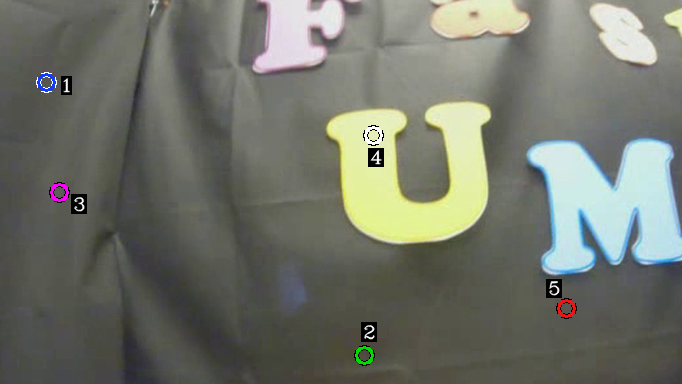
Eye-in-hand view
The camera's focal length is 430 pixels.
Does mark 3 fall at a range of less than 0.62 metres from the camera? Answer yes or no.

No

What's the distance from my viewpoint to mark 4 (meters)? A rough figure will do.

Approx. 0.91 metres

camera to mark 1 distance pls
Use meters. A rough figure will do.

Approx. 0.78 metres

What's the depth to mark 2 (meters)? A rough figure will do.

Approx. 0.79 metres

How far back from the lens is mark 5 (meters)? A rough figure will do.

Approx. 0.73 metres

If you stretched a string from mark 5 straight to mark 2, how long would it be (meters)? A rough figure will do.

Approx. 0.44 metres

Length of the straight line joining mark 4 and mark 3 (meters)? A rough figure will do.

Approx. 0.73 metres

